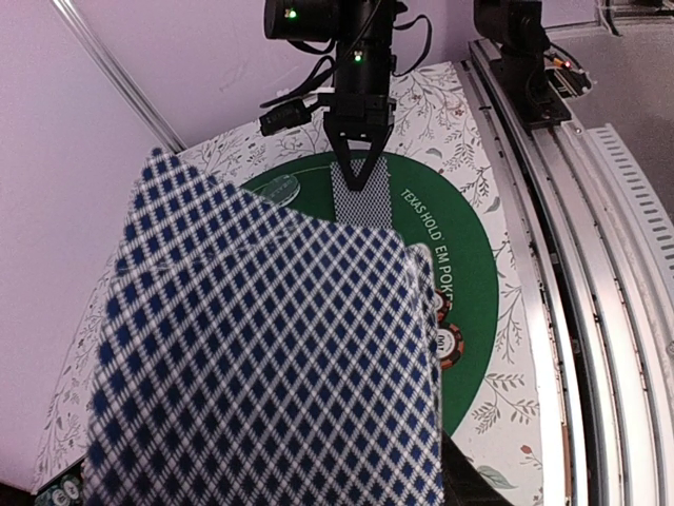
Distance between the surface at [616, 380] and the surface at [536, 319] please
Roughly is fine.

Around 9 centimeters

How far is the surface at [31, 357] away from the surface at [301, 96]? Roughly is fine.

Around 60 centimeters

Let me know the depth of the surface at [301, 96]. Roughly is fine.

Around 36 centimeters

